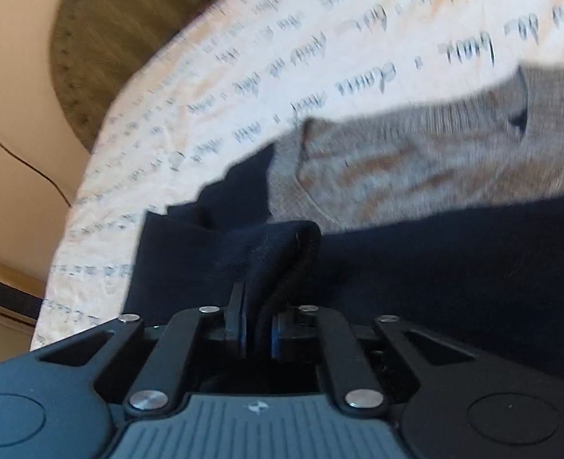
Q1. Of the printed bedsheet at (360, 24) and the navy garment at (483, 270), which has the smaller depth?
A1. That would be the navy garment.

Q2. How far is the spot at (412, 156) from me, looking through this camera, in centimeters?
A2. Looks like 18.4 centimeters.

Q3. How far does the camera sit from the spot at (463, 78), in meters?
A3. Estimated at 0.180 meters.

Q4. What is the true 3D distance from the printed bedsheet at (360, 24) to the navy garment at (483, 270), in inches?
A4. Looks like 8.8 inches.

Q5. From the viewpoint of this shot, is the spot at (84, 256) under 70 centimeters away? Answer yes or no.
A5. Yes.

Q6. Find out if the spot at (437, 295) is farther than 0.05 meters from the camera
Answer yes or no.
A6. Yes.

